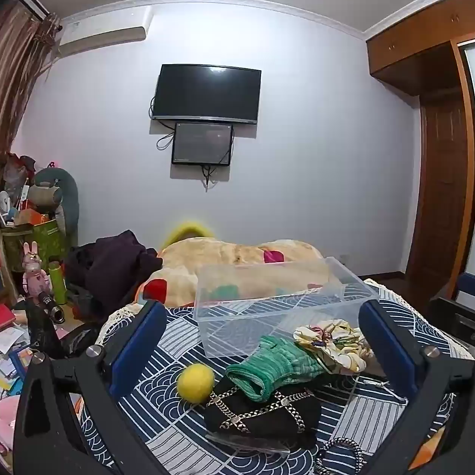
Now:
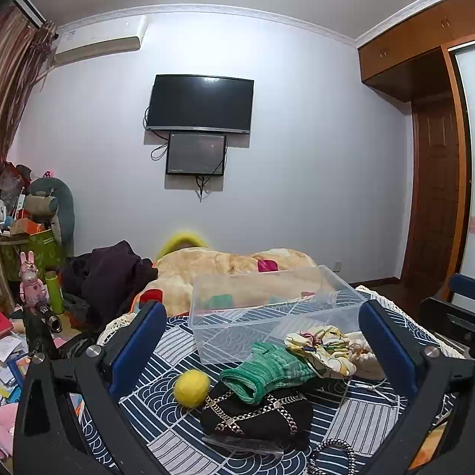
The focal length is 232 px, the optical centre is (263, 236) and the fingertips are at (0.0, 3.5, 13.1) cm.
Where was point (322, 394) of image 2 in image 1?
[330, 391]
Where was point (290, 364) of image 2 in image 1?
[299, 359]
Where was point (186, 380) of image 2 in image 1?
[190, 375]
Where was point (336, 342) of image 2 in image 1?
[346, 336]
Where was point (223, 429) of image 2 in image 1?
[228, 428]
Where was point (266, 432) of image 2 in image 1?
[273, 431]
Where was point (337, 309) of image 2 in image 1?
[345, 302]
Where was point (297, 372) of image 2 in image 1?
[306, 368]
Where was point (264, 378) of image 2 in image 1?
[272, 375]
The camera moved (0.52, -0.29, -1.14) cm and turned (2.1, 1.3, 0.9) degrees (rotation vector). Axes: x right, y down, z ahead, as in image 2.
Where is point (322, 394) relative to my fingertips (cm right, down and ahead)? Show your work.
In image 1: (330, 391)
Lens distortion: too large to triangulate
Depth by eye: about 23.3 cm
Right of the camera: about 7.4 cm
Down from the camera: about 19.8 cm
From the fingertips = (right, down, depth) - fingertips = (7.4, 19.8, 23.3) - (0.0, 3.5, 13.1) = (7.4, 16.3, 10.2) cm
Between the fingers? no
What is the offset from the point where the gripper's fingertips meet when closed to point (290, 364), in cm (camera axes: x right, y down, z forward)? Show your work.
In image 1: (299, 359)
Lens distortion: too large to triangulate
Depth by eye: about 20.9 cm
Right of the camera: about 2.8 cm
Down from the camera: about 13.1 cm
From the fingertips = (right, down, depth) - fingertips = (2.8, 13.1, 20.9) - (0.0, 3.5, 13.1) = (2.8, 9.6, 7.8) cm
Between the fingers? no
